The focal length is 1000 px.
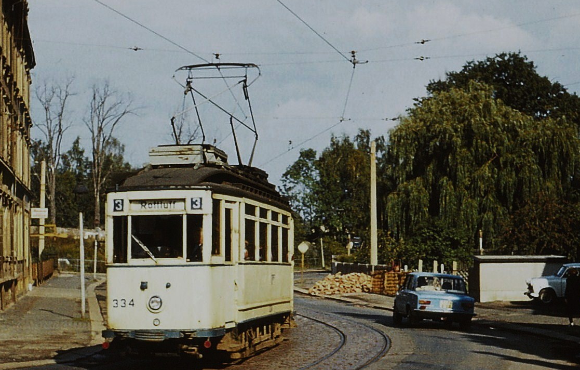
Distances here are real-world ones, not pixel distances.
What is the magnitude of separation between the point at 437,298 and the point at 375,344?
583 cm

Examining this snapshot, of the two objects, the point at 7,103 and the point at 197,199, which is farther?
the point at 7,103

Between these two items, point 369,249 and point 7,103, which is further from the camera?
point 369,249

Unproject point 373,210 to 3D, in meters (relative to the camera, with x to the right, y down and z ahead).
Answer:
(4.19, 1.30, 50.50)

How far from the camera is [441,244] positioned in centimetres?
5026

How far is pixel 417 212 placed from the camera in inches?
2071

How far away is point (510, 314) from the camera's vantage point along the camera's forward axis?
3579 cm

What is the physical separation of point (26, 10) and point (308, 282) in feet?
95.6

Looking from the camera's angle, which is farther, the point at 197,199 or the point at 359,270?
the point at 359,270

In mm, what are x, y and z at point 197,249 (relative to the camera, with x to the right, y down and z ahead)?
(-1496, 1040, 15990)

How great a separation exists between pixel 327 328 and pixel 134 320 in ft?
41.7

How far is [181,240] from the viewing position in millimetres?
16063

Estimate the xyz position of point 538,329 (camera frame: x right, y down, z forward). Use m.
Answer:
(6.91, 4.02, 27.95)

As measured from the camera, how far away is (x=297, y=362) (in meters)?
18.2

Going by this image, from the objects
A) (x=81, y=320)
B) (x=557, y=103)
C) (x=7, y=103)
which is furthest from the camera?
(x=557, y=103)

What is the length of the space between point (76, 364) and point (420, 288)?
1288 centimetres

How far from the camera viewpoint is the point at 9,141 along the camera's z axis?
38.0 metres

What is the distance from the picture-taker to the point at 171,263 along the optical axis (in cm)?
1597

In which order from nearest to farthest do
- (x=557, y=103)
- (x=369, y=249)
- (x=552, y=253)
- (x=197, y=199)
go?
(x=197, y=199)
(x=552, y=253)
(x=369, y=249)
(x=557, y=103)

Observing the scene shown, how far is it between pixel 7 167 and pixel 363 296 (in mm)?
21689

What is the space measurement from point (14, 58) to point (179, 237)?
27.2 m

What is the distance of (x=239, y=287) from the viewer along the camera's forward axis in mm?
17068

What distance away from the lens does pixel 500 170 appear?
51.4 metres
